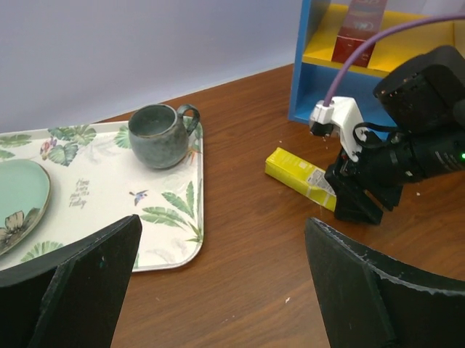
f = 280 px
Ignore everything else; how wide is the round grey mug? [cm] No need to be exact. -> 9
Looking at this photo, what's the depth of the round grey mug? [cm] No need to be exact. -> 43
